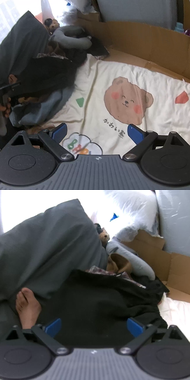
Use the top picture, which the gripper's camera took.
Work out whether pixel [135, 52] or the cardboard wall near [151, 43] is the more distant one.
pixel [135, 52]

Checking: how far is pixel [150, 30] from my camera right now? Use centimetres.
41 centimetres

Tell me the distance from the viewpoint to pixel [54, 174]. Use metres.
0.04 metres

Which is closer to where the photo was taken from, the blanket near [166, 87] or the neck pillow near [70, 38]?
the blanket

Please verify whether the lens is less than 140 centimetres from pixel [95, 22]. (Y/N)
Y

